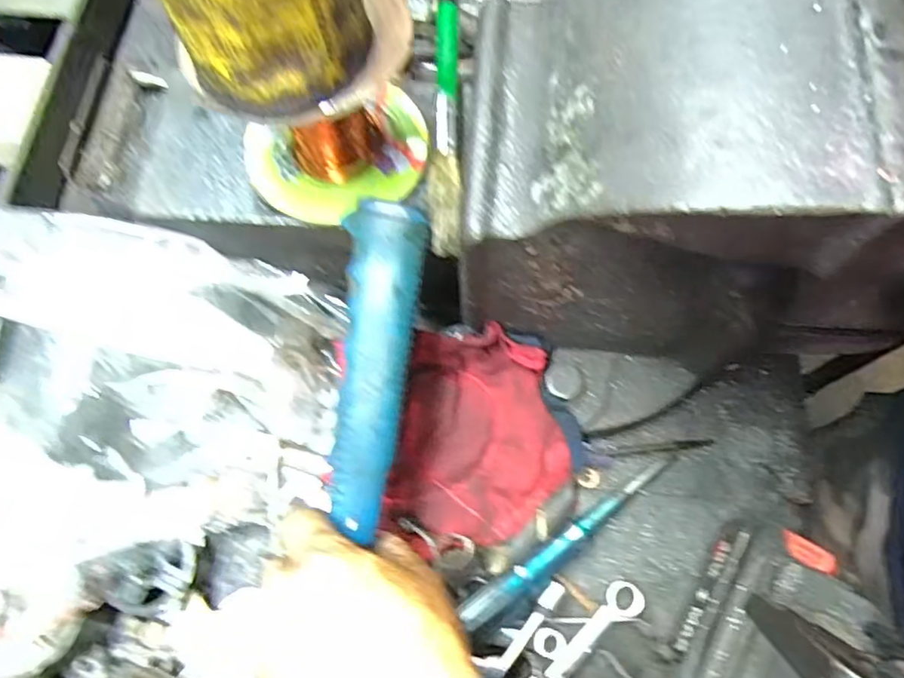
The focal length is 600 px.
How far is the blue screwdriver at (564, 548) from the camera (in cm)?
39.0
